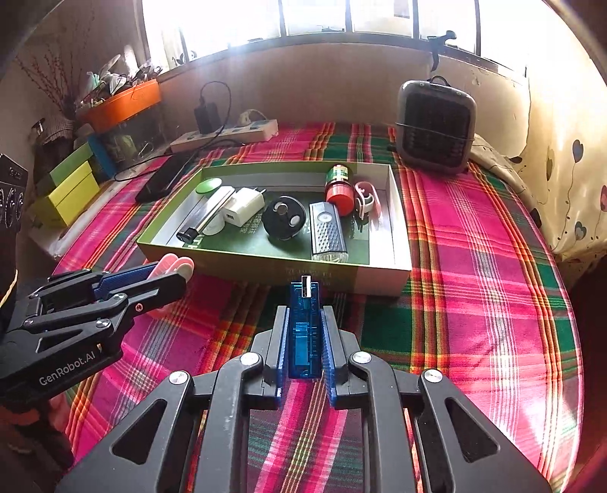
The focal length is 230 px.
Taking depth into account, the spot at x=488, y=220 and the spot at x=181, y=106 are 73 centimeters apart.
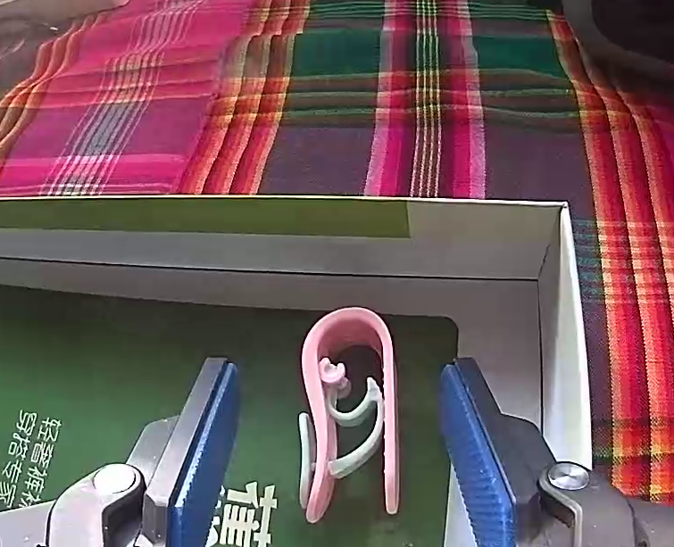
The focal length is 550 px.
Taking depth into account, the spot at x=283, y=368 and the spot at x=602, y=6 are 17 centimeters apart.
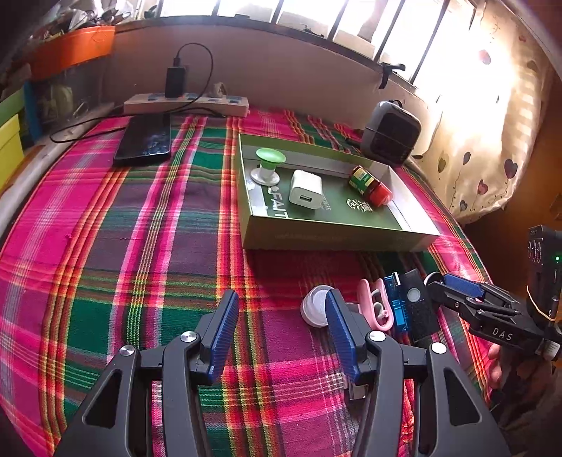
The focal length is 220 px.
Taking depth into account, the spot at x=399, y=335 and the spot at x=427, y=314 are 3 centimeters apart.
